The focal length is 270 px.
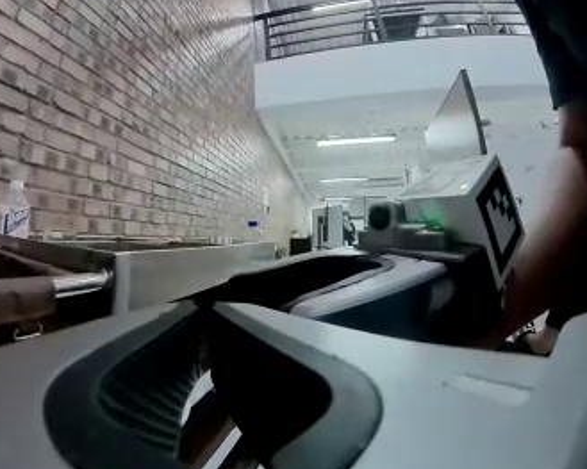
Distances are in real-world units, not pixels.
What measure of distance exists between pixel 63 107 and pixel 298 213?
5.451 meters

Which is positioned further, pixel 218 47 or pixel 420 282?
pixel 218 47

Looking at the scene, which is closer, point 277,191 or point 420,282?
point 420,282

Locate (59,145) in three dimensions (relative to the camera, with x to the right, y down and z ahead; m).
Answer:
(-0.645, -0.232, 0.534)

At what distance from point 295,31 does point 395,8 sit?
1.342 metres

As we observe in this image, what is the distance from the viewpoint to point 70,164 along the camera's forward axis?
1.921ft

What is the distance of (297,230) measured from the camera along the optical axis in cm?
578.3

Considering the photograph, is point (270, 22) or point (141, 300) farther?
point (270, 22)

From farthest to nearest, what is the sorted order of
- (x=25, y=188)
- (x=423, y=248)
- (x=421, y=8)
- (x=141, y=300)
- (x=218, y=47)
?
(x=421, y=8) → (x=218, y=47) → (x=25, y=188) → (x=141, y=300) → (x=423, y=248)

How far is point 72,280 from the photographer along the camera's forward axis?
220 mm

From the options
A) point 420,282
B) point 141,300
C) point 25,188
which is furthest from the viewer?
point 25,188

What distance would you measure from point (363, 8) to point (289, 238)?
158.90 inches

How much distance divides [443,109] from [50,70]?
1960 mm

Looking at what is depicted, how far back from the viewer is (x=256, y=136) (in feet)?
9.381

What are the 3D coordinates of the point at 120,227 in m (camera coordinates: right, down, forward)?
(-0.614, -0.004, 0.842)

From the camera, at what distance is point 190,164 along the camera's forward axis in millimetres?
1363

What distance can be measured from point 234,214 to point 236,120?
83.1cm

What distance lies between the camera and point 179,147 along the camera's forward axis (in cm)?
123.8

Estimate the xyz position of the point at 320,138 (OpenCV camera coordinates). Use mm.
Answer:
(473, -1494, 4201)

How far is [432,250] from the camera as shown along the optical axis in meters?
0.177

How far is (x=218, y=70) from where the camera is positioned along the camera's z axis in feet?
5.697

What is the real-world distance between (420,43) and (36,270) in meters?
3.650

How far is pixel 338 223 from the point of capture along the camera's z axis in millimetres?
5585
